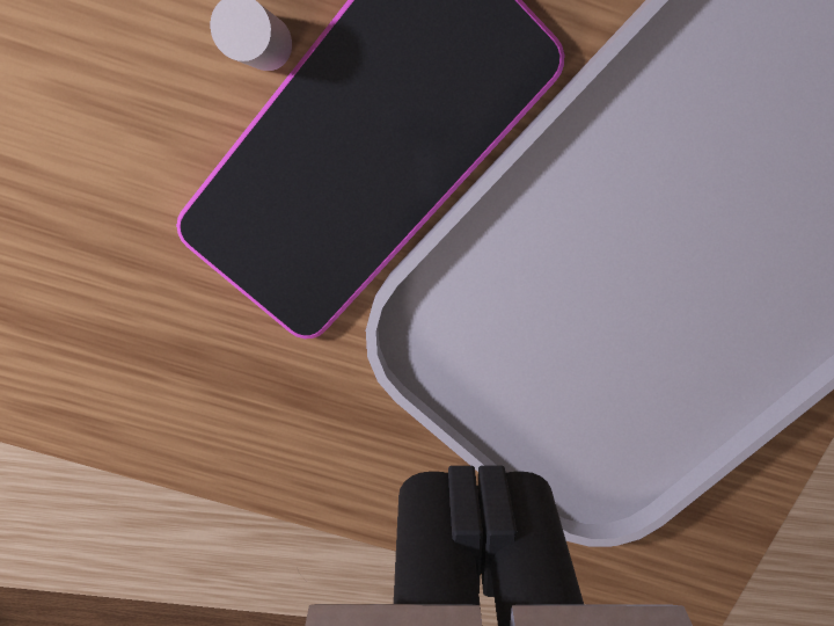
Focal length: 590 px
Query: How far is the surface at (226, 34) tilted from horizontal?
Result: 0°
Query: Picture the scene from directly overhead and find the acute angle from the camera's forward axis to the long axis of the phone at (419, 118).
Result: 39°
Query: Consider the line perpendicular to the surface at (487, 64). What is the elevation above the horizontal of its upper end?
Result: 90°
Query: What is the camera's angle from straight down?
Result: 17°
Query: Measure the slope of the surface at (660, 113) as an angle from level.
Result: 0°
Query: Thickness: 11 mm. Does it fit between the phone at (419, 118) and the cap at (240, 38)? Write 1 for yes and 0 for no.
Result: 0
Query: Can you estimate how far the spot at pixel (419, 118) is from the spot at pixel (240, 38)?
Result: 66 mm
